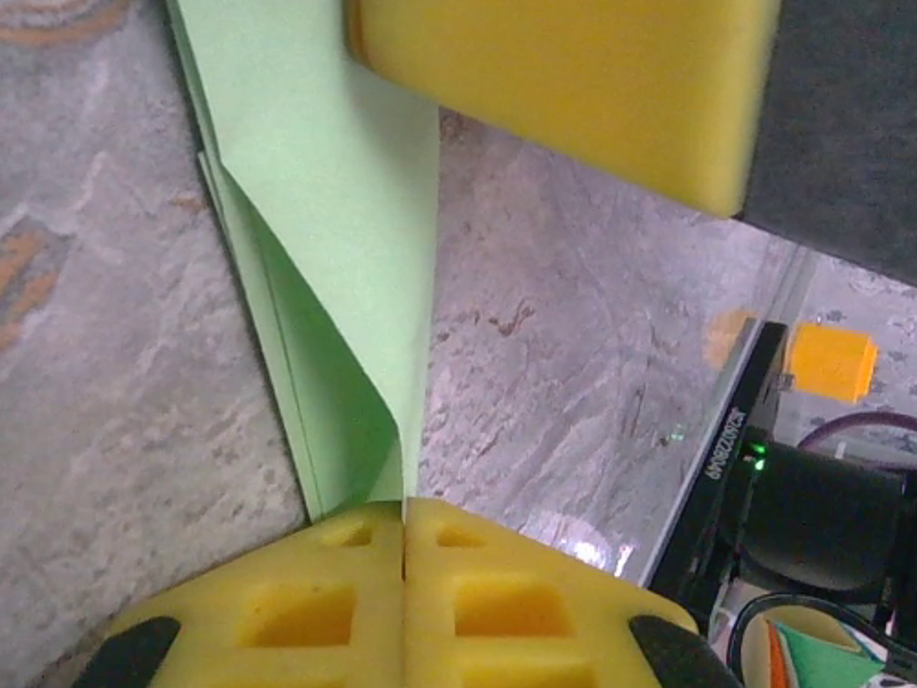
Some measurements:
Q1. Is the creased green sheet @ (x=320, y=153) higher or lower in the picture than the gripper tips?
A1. Higher.

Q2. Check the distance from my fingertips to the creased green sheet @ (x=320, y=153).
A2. 51 millimeters.

